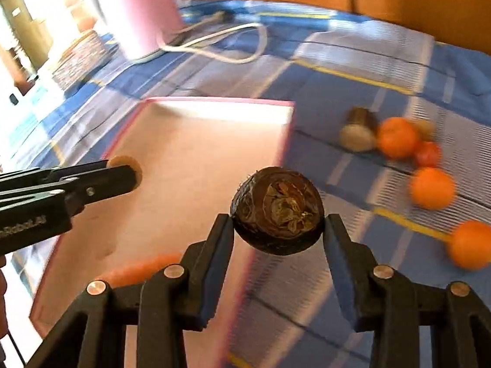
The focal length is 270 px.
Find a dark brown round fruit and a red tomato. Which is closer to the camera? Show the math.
Dark brown round fruit: at (278, 210), depth ~ 11.4 cm
Red tomato: at (428, 153), depth ~ 20.3 cm
Compare the depths: 11.4 < 20.3
Closer to the camera: dark brown round fruit
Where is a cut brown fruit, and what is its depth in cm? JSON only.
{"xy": [356, 131], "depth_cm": 22.6}
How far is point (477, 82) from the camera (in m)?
0.262
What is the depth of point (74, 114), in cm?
40.0
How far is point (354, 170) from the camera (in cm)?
23.2
